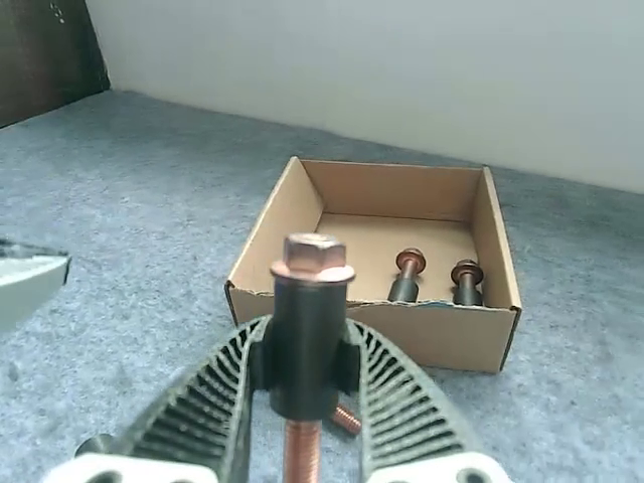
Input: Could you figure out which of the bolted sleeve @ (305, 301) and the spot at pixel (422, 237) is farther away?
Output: spot at pixel (422, 237)
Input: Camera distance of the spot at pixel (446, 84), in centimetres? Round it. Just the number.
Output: 44
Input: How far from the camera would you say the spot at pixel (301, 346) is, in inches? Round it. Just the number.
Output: 4
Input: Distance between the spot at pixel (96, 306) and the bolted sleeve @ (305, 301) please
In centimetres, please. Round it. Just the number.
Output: 26
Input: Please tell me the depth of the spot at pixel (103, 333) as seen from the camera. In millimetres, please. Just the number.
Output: 289
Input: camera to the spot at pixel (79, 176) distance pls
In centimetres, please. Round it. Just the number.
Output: 47
